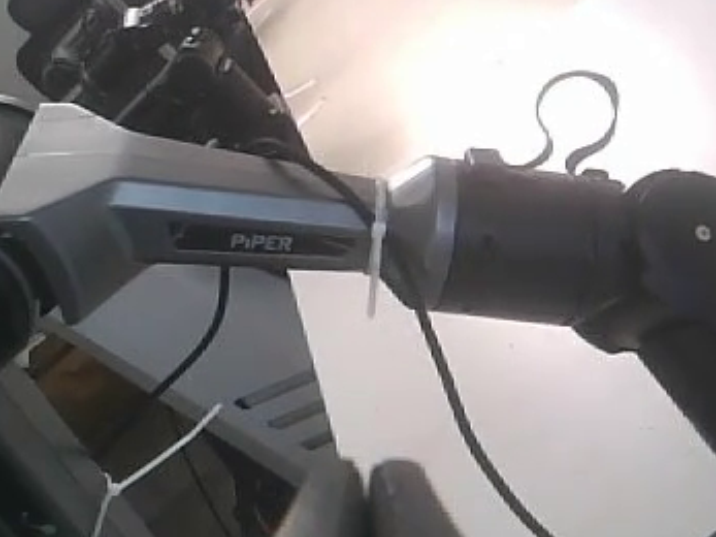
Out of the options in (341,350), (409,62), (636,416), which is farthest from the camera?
(409,62)

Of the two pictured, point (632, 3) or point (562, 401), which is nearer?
point (562, 401)

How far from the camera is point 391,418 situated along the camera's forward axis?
78.6cm

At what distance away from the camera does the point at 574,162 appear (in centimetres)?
82.9

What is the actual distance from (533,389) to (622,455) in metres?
0.10

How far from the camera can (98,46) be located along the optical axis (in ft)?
4.75

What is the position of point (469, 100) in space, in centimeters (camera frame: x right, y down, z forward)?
(11.7, -17.7, 107.0)

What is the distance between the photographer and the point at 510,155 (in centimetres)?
93.2

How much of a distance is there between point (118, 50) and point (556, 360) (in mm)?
924

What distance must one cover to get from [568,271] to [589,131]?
511 millimetres

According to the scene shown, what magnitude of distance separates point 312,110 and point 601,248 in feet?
3.41

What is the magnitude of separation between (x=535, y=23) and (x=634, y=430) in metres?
0.60

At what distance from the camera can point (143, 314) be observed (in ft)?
5.43

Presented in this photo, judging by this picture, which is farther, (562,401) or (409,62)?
(409,62)

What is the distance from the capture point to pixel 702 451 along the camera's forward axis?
0.57m

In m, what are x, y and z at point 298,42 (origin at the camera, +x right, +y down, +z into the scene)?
(-0.097, -0.367, 1.653)

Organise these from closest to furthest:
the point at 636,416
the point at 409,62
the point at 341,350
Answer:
the point at 636,416 < the point at 341,350 < the point at 409,62

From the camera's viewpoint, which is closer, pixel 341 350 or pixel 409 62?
pixel 341 350

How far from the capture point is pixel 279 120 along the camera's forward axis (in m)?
1.45

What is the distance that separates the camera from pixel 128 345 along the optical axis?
1.68 metres

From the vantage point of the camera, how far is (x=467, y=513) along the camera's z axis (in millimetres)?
664

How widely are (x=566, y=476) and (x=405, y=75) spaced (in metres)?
0.72

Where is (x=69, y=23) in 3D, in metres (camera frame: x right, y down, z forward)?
(-0.685, -0.580, 2.411)
